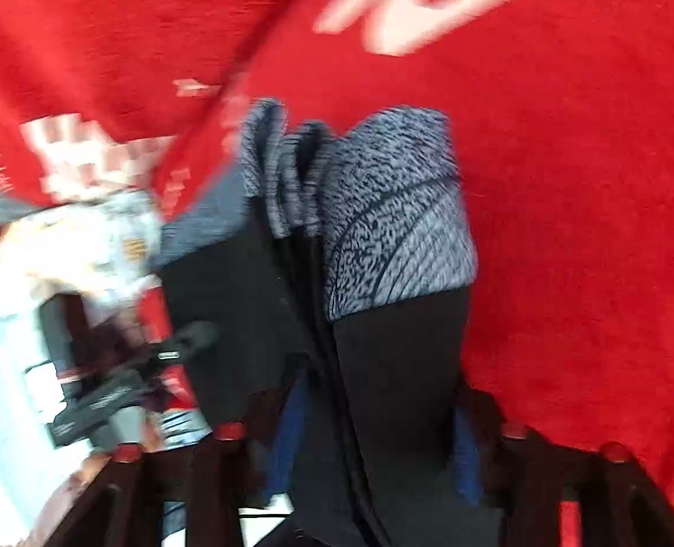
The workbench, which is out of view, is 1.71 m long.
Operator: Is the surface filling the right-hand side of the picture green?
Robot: No, it is not green.
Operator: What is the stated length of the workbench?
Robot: The stated length of the workbench is 1.71 m.
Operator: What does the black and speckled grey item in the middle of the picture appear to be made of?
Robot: It appears to be made of soft fabric.
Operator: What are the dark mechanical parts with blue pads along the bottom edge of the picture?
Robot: The gripper's fingers
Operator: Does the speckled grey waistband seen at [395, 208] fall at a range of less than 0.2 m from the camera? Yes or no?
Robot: Yes.
